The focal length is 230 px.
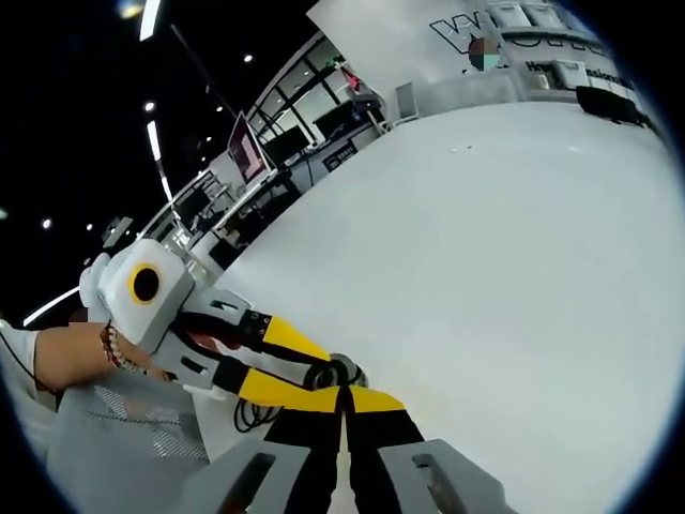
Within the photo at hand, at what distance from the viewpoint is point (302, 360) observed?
0.469 ft

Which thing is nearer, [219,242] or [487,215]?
[487,215]

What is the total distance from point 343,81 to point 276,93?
124.6 cm

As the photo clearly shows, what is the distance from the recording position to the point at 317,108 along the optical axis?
286.7 centimetres

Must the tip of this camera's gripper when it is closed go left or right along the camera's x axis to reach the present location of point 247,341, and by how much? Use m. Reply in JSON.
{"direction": "left", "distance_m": 0.072}

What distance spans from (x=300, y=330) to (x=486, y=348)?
0.163 m

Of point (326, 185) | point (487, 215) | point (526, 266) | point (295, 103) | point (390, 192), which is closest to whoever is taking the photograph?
point (526, 266)

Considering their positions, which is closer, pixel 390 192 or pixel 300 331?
pixel 300 331

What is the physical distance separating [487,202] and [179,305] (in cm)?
30.5

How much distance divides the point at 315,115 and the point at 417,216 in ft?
12.109

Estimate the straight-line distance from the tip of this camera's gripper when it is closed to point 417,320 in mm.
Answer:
63

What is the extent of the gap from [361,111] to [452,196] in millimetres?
2206

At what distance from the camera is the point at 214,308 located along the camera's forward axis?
147mm

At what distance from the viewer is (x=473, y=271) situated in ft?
0.517

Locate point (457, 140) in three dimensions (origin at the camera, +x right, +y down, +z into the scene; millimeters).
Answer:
(241, -282, 381)

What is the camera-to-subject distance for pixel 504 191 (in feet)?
0.654

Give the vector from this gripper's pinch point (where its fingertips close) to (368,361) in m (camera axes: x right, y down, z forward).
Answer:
(0.013, 0.001, 0.026)

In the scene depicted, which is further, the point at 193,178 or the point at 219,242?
the point at 193,178

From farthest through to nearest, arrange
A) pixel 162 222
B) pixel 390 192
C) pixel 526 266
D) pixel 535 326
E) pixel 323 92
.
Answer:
pixel 162 222
pixel 323 92
pixel 390 192
pixel 526 266
pixel 535 326

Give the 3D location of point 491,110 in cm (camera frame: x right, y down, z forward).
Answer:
(47.7, -52.4, 47.5)

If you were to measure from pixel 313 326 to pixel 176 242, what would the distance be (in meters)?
4.713

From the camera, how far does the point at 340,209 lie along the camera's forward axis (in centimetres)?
38.8

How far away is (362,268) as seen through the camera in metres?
0.233

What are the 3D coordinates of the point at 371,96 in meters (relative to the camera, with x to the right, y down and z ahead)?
(0.266, -1.718, 1.717)

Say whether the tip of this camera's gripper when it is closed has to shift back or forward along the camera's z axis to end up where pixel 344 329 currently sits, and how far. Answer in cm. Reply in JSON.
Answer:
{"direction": "forward", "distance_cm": 6.0}

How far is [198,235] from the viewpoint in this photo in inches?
119.35

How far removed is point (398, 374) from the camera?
133mm
